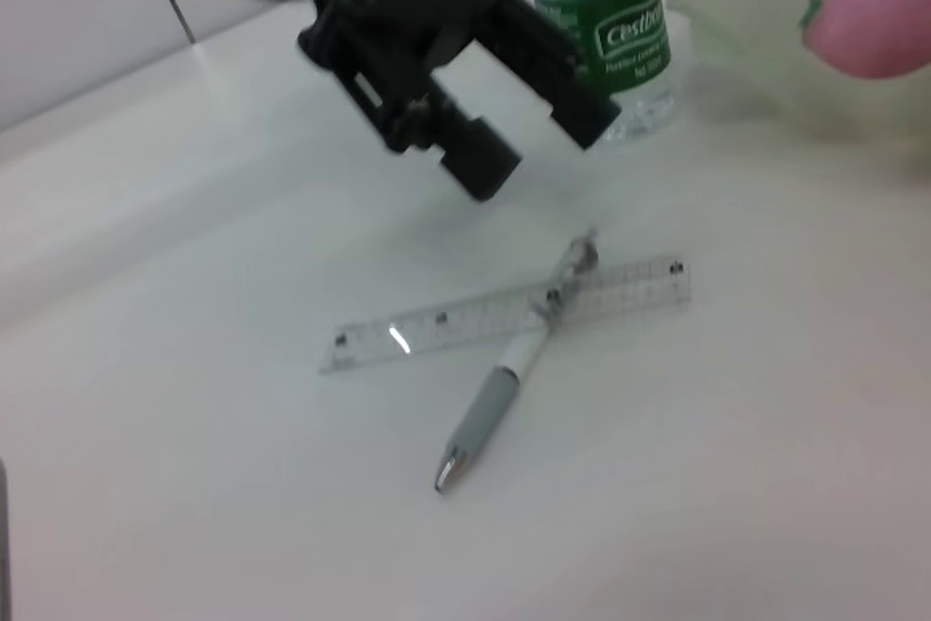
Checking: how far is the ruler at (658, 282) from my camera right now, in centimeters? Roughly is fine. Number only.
40
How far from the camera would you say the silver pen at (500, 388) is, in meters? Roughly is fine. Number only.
0.37
